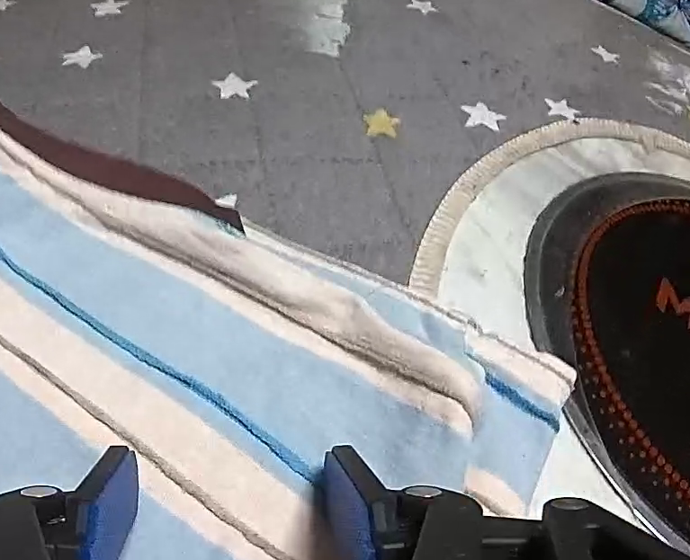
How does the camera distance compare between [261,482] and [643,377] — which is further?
[643,377]

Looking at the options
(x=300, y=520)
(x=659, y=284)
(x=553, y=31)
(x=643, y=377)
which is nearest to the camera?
(x=300, y=520)

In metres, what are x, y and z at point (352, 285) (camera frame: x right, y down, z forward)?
(0.003, 0.002, 0.234)

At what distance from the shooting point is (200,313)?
0.187m

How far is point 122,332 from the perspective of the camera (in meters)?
0.175

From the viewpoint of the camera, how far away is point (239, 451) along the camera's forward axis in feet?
0.508

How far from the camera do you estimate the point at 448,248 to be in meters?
0.277

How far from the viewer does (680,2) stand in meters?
1.387

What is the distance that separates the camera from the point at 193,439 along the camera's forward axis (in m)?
0.155

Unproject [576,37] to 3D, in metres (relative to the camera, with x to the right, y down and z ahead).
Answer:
(0.180, -0.181, 0.466)

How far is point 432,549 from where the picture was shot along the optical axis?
0.261 ft

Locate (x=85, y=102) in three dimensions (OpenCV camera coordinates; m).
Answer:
(-0.127, -0.090, 0.309)

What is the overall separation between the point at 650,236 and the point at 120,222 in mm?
248

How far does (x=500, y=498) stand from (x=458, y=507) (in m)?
0.077

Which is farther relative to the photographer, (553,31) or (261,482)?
(553,31)

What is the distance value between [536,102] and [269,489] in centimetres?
30.5

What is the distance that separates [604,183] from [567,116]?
2.34 inches

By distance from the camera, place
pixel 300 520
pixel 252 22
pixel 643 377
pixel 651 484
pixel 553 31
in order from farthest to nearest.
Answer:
pixel 553 31
pixel 252 22
pixel 643 377
pixel 651 484
pixel 300 520

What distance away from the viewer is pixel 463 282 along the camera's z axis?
264mm

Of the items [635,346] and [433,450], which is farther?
[635,346]

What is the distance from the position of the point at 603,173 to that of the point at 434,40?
0.144 metres

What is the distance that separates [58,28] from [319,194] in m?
0.215

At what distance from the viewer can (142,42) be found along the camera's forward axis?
1.179 feet
